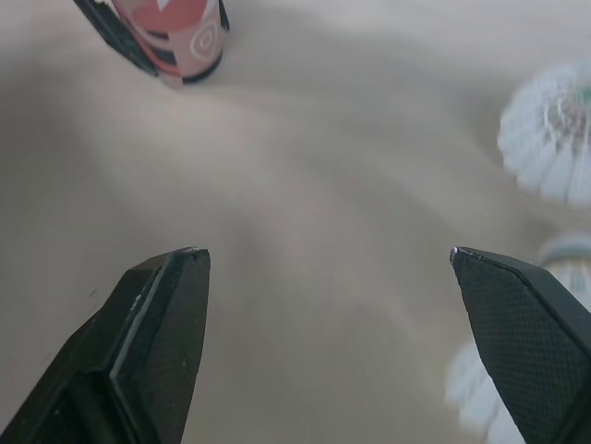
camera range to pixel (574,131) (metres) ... 0.165
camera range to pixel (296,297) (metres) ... 0.134
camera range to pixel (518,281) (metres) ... 0.071
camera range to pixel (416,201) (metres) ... 0.154
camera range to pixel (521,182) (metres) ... 0.156
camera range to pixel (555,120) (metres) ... 0.171
